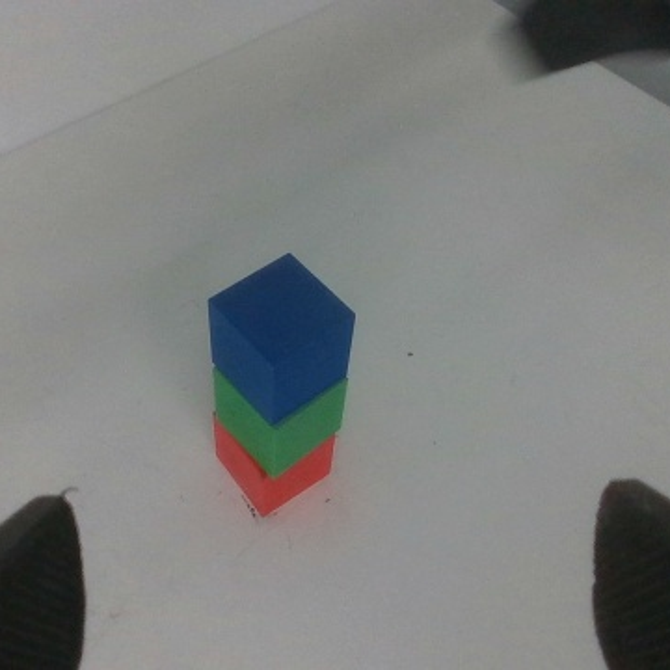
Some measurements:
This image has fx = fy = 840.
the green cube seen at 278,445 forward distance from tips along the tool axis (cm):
27.7
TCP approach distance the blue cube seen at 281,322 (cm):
26.4
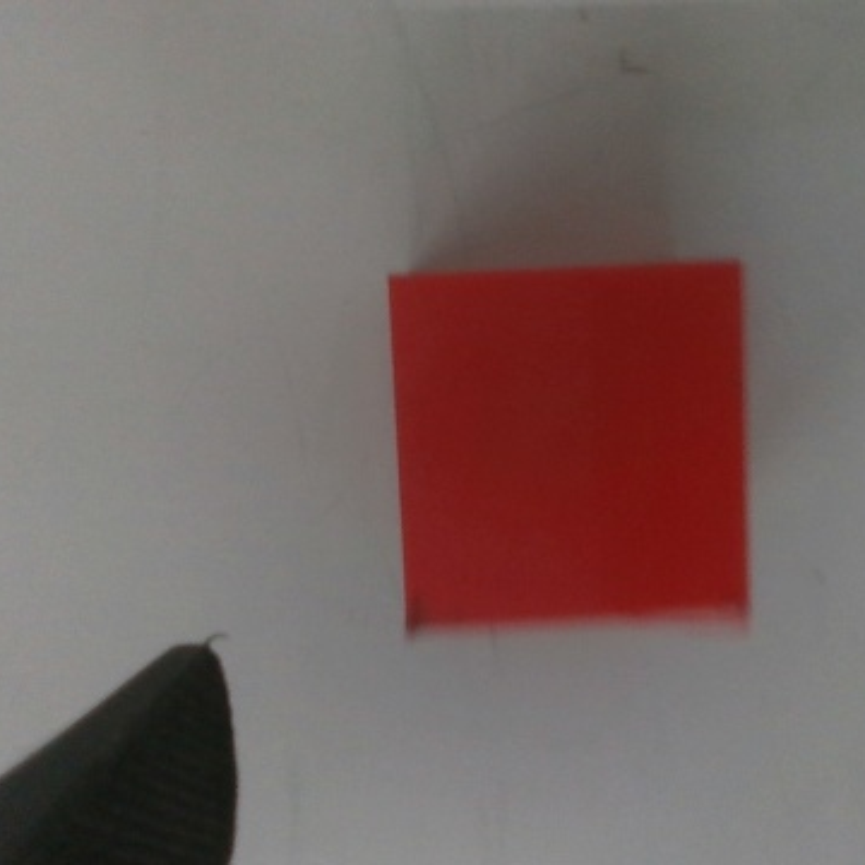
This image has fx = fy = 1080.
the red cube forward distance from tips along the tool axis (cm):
4.1
